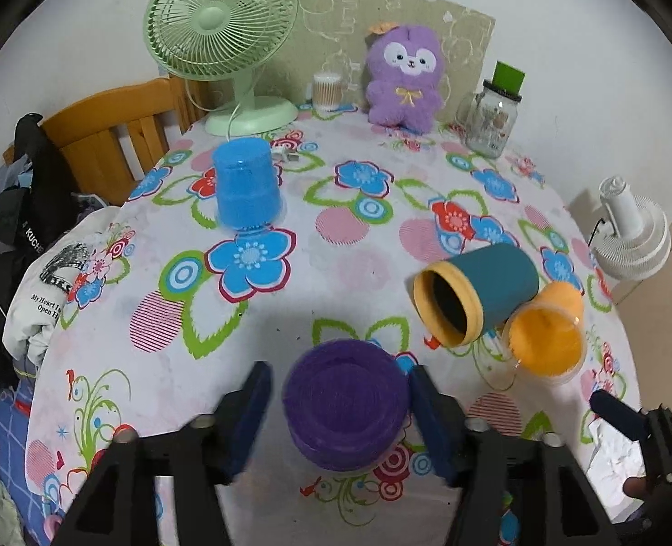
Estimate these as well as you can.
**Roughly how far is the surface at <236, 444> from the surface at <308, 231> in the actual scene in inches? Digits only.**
8.8

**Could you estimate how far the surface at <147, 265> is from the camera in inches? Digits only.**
9.4

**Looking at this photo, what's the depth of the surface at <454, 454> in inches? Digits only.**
2.5

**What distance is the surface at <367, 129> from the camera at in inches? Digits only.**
17.2

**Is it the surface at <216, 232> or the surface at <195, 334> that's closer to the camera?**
surface at <195, 334>

